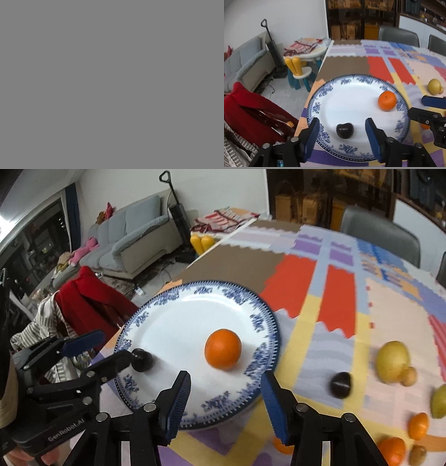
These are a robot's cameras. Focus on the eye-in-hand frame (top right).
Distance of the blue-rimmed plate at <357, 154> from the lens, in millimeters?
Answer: ~136 millimeters
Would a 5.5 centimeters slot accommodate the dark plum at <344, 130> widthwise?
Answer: yes
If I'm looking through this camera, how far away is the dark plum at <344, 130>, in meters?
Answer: ~0.156 meters
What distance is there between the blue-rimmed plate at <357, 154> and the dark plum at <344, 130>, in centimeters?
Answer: ~4.5 centimeters
